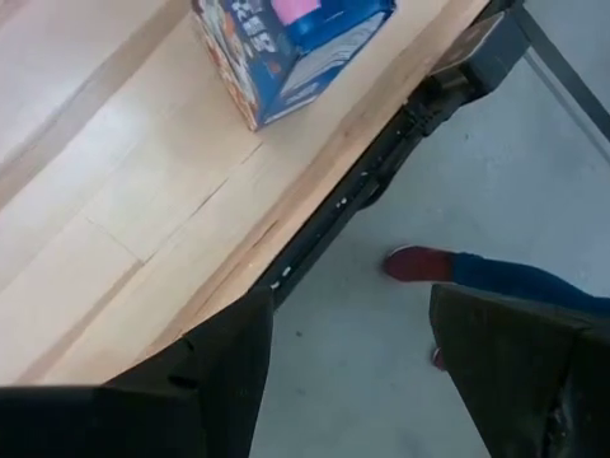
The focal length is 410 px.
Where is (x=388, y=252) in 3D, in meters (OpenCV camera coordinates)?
(0.234, 0.066, 1.151)

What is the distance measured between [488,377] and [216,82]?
0.714 feet

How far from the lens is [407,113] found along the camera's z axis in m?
0.270

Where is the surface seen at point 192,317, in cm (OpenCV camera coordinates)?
(-6.6, 5.2, 24.3)

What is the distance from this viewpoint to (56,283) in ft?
0.727

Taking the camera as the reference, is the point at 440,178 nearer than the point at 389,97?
No

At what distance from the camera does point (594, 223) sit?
136.4 cm

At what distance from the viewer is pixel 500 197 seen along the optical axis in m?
1.257

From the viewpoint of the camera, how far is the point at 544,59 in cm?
129.7

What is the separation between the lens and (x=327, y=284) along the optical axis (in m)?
1.099

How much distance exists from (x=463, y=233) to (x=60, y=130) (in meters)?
1.172

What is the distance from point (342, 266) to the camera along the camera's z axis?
111.2 cm

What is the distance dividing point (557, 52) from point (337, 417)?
1313 millimetres

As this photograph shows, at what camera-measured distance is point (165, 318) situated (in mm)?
239

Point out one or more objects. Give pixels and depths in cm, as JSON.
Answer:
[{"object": "blue box", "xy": [289, 46], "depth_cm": 13.2}]

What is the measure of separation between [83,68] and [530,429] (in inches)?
9.83

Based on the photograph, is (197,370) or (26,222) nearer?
(197,370)

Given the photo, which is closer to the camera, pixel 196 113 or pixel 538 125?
pixel 196 113
